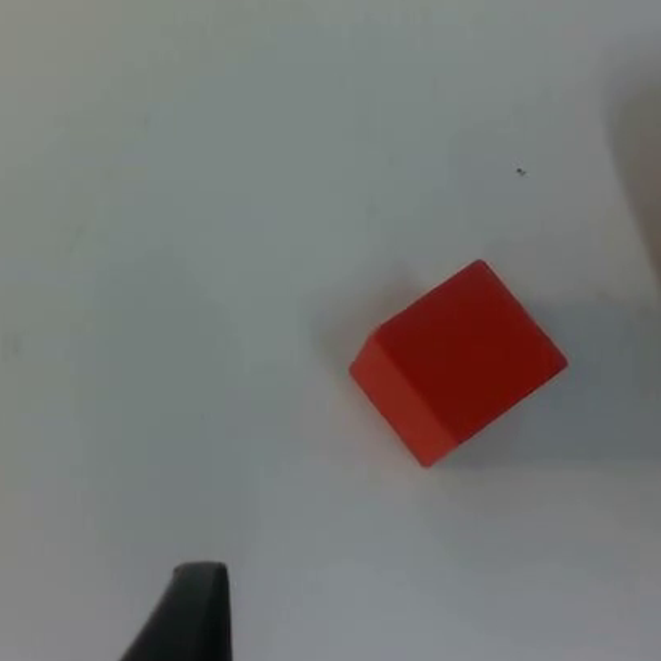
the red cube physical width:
63 mm.
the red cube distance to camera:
335 mm.
